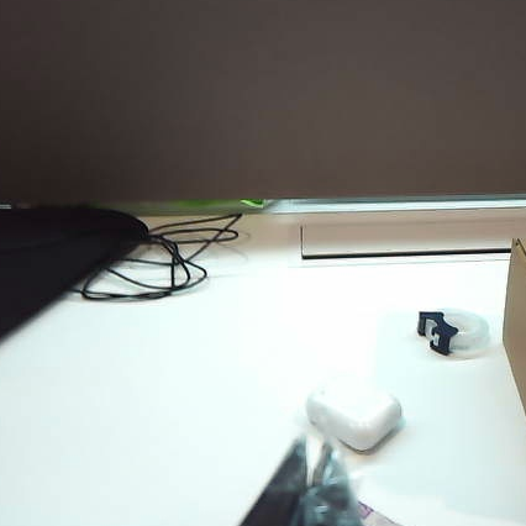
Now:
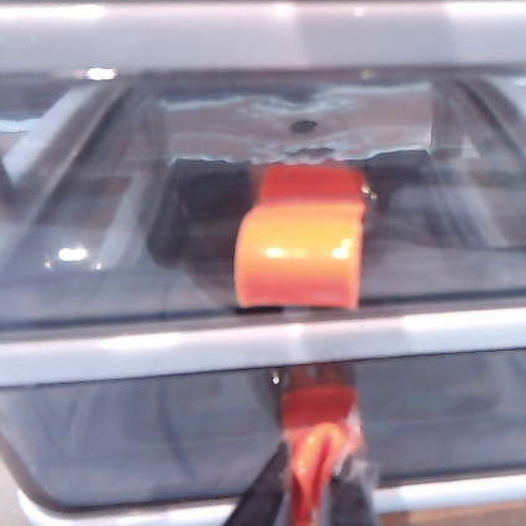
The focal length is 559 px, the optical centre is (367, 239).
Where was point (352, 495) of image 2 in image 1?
on the gripper
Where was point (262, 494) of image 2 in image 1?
on the gripper
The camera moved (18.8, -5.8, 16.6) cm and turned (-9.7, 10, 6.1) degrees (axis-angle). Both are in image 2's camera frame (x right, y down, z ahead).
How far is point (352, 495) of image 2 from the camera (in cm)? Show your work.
In image 1: it moves with the camera, so can't triangulate
Depth by eye ≈ 8.2 cm
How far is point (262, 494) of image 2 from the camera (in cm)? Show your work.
In image 1: it moves with the camera, so can't triangulate
Depth by eye ≈ 8.2 cm
